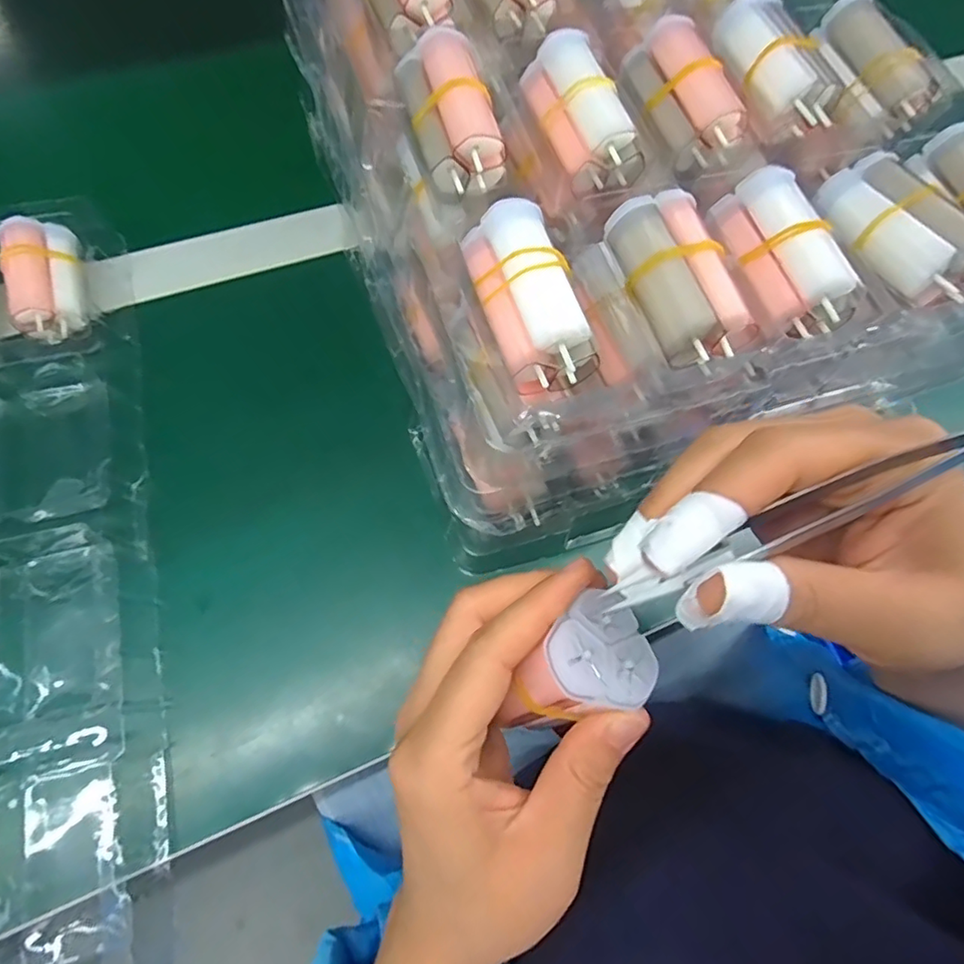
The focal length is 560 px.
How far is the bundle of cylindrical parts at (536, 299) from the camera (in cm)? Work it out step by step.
Edges: (495, 202), (573, 387)
Real span ≈ 7.2 cm
Apparent span = √((573 − 495)² + (387 − 202)²) = 201 px
Distance = focal length × real span / apparent span = 560 × 7.2 / 201 = 20.1 cm
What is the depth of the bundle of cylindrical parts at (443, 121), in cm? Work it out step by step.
Edges: (427, 30), (484, 193)
Real span ≈ 7.2 cm
Apparent span = √((484 − 427)² + (193 − 30)²) = 173 px
Distance = focal length × real span / apparent span = 560 × 7.2 / 173 = 23.3 cm
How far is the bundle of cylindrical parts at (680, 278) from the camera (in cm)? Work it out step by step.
Edges: (643, 195), (726, 358)
Real span ≈ 6.9 cm
Apparent span = √((726 − 643)² + (358 − 195)²) = 183 px
Distance = focal length × real span / apparent span = 560 × 6.9 / 183 = 21.1 cm
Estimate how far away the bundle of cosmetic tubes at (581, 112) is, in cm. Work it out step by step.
Edges: (547, 36), (623, 188)
Real span ≈ 7.4 cm
Apparent span = √((623 − 547)² + (188 − 36)²) = 170 px
Distance = focal length × real span / apparent span = 560 × 7.4 / 170 = 24.4 cm
